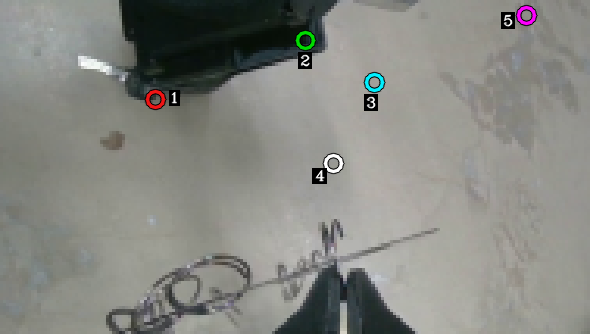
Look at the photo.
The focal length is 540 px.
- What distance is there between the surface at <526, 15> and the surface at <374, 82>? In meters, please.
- 0.208 m.
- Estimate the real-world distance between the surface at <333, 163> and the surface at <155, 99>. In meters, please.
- 0.133 m.
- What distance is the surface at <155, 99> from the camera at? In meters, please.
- 0.362 m.
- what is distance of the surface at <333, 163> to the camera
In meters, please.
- 0.401 m.
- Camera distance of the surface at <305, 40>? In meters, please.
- 0.278 m.
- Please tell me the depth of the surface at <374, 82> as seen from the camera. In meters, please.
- 0.431 m.
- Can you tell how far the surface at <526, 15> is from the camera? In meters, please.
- 0.517 m.
